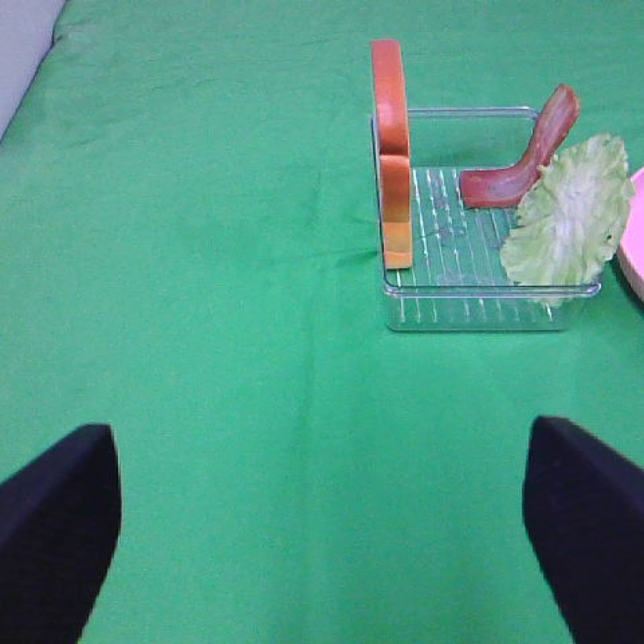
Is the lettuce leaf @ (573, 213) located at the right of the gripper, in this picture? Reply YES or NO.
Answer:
YES.
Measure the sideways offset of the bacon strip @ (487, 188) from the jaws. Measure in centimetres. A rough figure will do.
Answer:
Right: 14 cm.
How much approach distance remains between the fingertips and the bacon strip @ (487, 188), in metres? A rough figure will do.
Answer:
Approx. 0.42 m.
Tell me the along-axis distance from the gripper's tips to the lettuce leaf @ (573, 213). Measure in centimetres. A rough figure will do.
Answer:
Approx. 33 cm.
